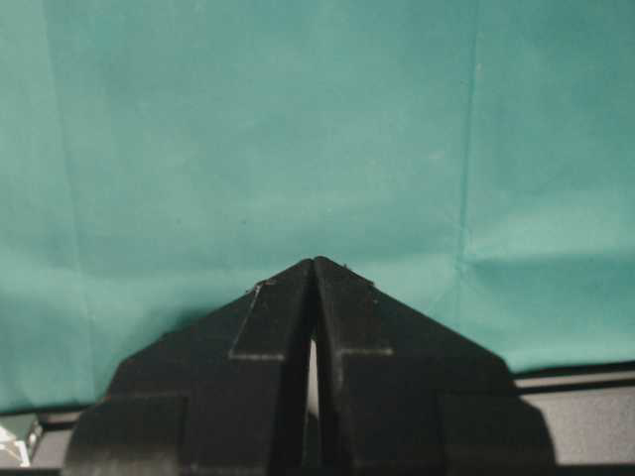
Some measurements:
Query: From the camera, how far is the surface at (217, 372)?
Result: approximately 81 millimeters
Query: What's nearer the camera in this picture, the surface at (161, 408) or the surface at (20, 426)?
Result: the surface at (161, 408)
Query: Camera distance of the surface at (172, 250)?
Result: approximately 299 millimeters
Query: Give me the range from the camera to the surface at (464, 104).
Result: approximately 285 millimeters
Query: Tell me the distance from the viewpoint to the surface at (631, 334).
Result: approximately 331 millimeters
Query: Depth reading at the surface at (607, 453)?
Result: approximately 357 millimeters
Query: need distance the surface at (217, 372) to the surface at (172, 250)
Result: approximately 225 millimeters
